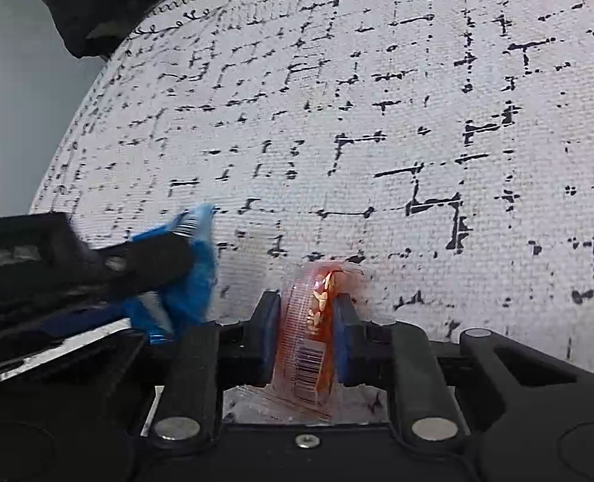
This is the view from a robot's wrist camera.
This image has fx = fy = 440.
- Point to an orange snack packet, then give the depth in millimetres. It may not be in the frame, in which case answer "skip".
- x=315, y=331, 136 mm
